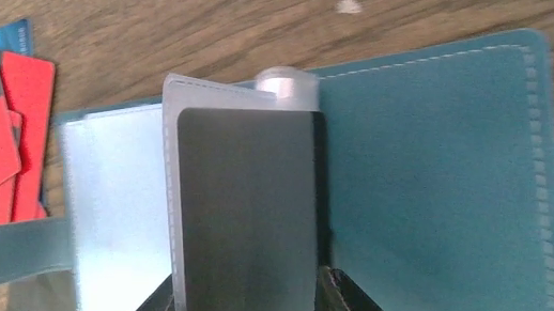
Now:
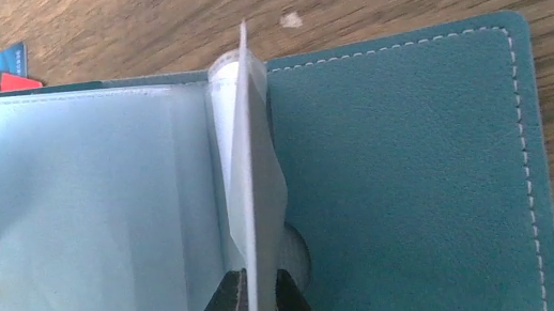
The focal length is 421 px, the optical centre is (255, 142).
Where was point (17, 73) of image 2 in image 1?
[21, 52]
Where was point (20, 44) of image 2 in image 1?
[24, 20]
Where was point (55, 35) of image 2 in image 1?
[66, 12]
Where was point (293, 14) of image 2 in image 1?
[350, 0]
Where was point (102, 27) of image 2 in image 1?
[125, 5]
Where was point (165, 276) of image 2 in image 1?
hidden
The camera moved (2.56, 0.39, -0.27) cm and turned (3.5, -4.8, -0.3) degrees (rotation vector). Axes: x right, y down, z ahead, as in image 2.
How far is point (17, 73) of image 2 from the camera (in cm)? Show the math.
Same point in image 1: (21, 52)
Lens distortion: small
With the camera's turn undone = (21, 52) rotated by (-3.5, 4.8, 0.3) degrees = (68, 81)
Disparity in x = 68 - 17 = 51 px
Pixels from centre = 68 - 255 = -187 px
Depth = (focal length · move right - pixels from centre · move ahead) / disparity = (421 · 2.56 - (-187) · (-0.27)) / 51 = (1077.76 - 50.49) / 51 = 1027.27 / 51 = 20.1 cm
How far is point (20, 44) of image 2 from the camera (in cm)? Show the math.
Same point in image 1: (24, 20)
Lens distortion: small
With the camera's turn undone = (24, 20) rotated by (-3.5, 4.8, 0.3) degrees = (72, 51)
Disparity in x = 72 - 20 = 52 px
Pixels from centre = 72 - 255 = -183 px
Depth = (focal length · move right - pixels from centre · move ahead) / disparity = (421 · 2.56 - (-183) · (-0.27)) / 52 = (1077.76 - 49.41) / 52 = 1028.35 / 52 = 19.8 cm
